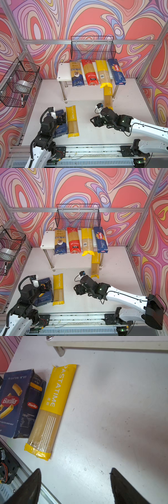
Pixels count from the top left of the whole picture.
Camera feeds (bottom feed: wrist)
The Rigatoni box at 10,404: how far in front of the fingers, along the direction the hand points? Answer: 21.7 cm
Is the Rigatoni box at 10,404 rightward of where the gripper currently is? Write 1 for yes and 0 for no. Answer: 0
